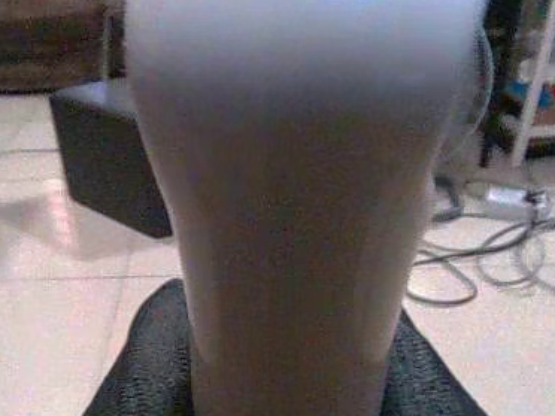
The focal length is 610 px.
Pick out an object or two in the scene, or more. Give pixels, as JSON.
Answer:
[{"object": "broom handle", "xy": [308, 206]}]

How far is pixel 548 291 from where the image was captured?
1.216 meters

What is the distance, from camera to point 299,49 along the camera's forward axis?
0.178 feet

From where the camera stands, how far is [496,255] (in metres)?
1.321

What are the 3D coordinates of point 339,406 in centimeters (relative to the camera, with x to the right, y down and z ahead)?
(0.6, 1.8, 5.5)

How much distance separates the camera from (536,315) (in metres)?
1.152

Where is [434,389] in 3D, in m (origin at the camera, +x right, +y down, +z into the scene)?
(0.017, 0.020, 0.066)

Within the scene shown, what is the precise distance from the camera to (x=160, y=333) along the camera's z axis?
0.066 m

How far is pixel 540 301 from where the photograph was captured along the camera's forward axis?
1184mm

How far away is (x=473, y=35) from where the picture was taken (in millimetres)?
63

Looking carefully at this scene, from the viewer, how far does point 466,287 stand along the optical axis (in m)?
1.224
